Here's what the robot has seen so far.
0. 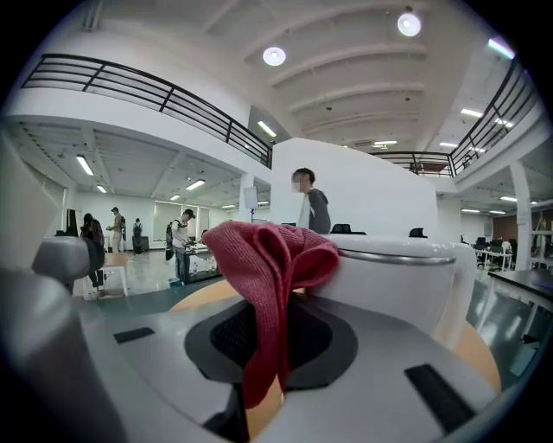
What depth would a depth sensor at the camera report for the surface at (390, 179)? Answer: 214cm
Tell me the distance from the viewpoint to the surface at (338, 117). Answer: 455cm
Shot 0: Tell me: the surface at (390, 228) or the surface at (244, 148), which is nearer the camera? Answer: the surface at (390, 228)
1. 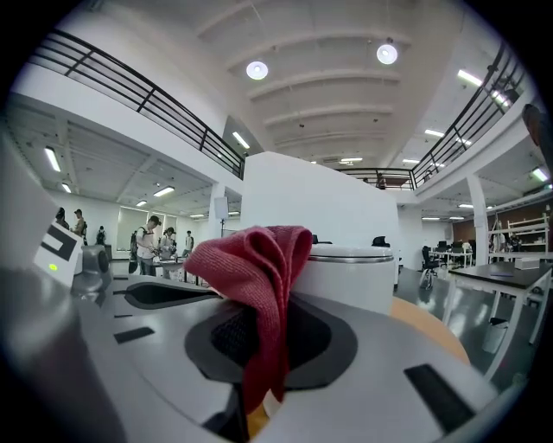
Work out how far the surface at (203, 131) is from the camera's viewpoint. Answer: 247cm
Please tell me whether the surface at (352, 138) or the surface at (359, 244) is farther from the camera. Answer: the surface at (352, 138)
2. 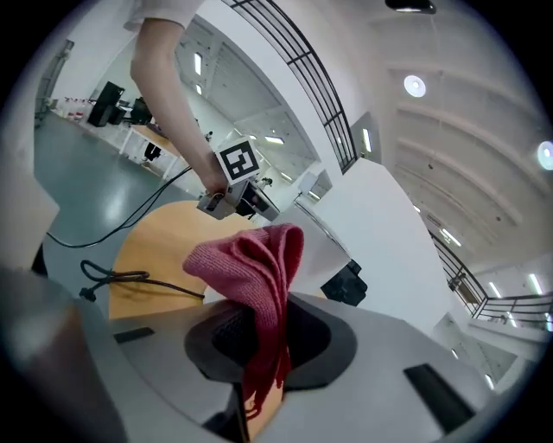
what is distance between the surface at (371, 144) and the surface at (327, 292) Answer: 582cm
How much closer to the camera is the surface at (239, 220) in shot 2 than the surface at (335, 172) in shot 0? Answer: 205cm
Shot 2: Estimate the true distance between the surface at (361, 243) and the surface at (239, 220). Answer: 286cm
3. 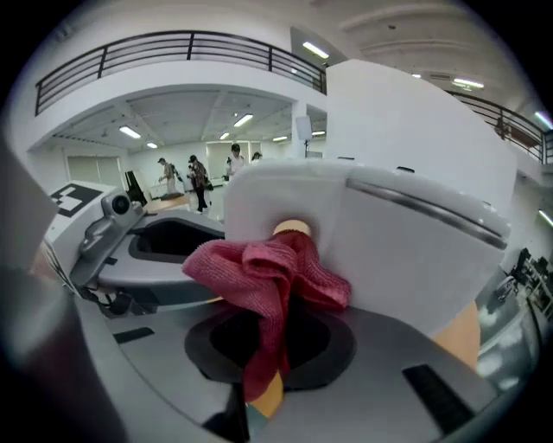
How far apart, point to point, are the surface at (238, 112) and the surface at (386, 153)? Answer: 391cm
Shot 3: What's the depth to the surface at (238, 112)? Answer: 298cm
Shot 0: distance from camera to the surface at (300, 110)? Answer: 454cm
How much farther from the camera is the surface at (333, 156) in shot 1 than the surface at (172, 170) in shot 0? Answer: 386cm
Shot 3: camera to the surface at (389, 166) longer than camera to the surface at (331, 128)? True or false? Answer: false
